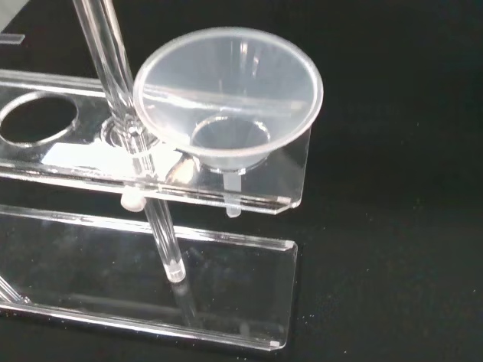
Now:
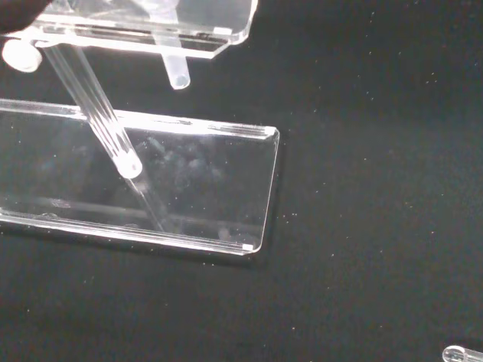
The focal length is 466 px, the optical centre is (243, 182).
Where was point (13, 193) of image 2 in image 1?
[77, 294]
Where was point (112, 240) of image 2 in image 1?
[159, 336]
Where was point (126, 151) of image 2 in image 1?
[176, 261]
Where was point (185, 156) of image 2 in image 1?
[221, 264]
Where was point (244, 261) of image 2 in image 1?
[271, 356]
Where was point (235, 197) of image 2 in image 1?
[262, 300]
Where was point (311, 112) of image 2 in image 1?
[322, 229]
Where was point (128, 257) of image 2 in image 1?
[174, 351]
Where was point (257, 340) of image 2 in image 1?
out of view
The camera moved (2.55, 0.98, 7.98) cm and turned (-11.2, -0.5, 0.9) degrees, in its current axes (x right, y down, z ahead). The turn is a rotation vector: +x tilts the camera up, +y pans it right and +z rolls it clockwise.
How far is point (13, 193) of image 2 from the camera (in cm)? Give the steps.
Match in image 1: (77, 294)
Lens distortion: small
Corrected for the turn = (77, 294) rotated by (11.2, 0.5, -0.9) degrees = (87, 203)
Parallax in x = 87 - 13 = 74 px
Pixels from centre = 87 - 243 = -156 px
Depth = (focal length · move right - pixels from centre · move ahead) / parallax = (466 · 2.55 - (-156) · 7.98) / 74 = (1188.3 - (-1244.88)) / 74 = 2433.18 / 74 = 32.9 cm
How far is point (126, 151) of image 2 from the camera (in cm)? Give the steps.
Match in image 1: (176, 261)
Lens distortion: small
Corrected for the turn = (176, 261) rotated by (11.2, 0.5, -0.9) degrees = (182, 170)
Parallax in x = 182 - 126 = 56 px
Pixels from centre = 182 - 243 = -61 px
Depth = (focal length · move right - pixels from centre · move ahead) / parallax = (466 · 2.55 - (-61) · 7.98) / 56 = (1188.3 - (-486.78)) / 56 = 1675.08 / 56 = 29.9 cm
